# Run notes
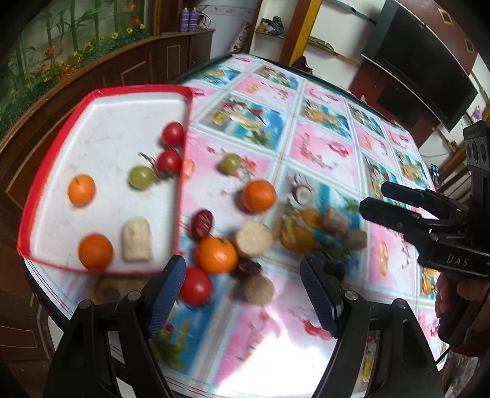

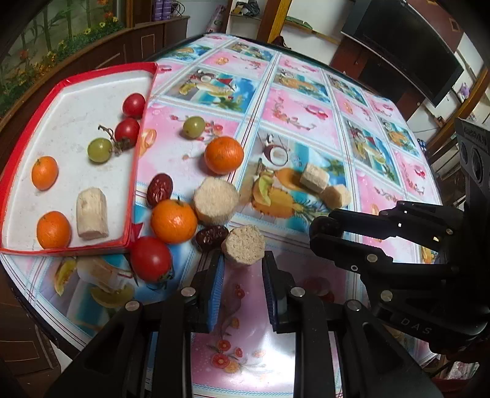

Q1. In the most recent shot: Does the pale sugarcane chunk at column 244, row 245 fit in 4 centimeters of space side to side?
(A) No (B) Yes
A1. B

